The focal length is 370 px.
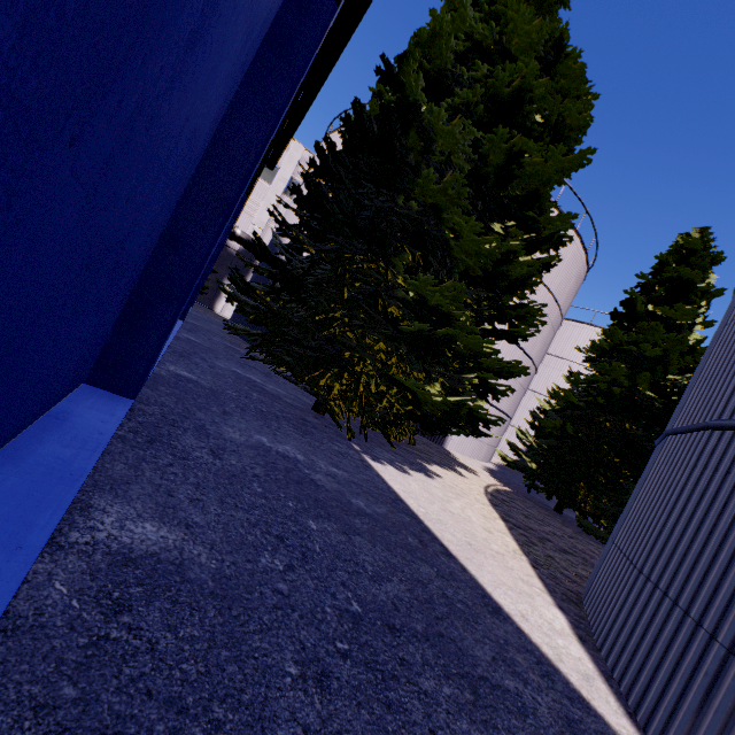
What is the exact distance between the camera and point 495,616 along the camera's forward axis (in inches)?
142

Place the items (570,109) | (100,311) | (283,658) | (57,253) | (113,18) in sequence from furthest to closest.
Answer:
(570,109) → (100,311) → (283,658) → (57,253) → (113,18)

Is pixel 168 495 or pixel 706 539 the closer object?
pixel 168 495

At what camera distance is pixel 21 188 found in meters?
1.19

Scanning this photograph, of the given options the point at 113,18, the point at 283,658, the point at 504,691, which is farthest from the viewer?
the point at 504,691

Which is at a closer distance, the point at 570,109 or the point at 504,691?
the point at 504,691

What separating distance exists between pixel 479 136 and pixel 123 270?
7390 mm

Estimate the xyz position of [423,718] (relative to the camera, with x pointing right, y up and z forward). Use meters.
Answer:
(0.31, -1.94, 2.04)

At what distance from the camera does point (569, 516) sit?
15.1 metres

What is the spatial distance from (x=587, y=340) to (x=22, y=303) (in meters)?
30.9

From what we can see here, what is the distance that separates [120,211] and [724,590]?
5.15 meters

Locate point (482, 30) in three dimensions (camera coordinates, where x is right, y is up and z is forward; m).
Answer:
(2.45, 7.15, 7.79)

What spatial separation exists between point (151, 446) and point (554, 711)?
153 inches

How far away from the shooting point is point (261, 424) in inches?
232

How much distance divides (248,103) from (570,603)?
7.41 metres

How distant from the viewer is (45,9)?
92 cm

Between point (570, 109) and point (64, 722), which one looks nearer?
point (64, 722)

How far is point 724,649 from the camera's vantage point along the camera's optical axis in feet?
8.75

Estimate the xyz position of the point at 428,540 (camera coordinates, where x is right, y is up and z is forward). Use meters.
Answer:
(0.78, -2.20, 4.67)

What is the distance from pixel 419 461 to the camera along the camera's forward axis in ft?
32.8

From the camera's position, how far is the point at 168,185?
3113 millimetres

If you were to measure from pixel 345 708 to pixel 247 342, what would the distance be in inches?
679

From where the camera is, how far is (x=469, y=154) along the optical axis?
6965 millimetres
